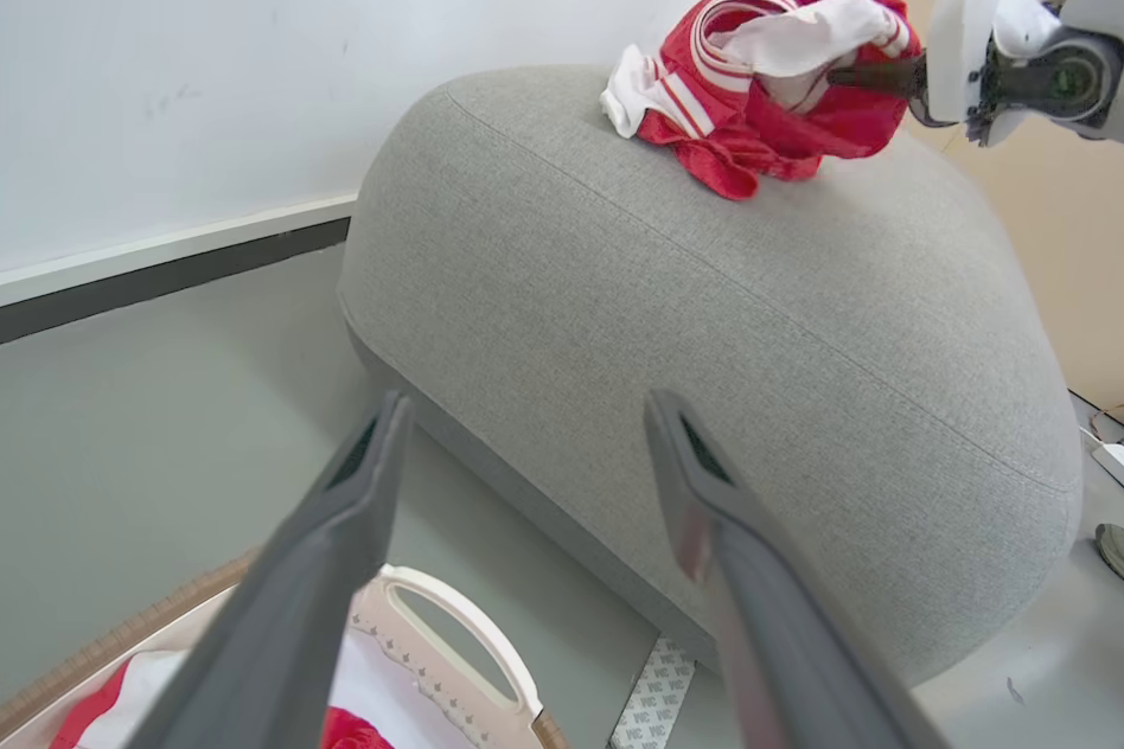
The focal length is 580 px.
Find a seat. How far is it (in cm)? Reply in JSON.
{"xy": [702, 300], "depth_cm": 35.8}
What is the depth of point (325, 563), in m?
0.074
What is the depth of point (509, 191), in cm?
39.7
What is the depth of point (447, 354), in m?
0.460
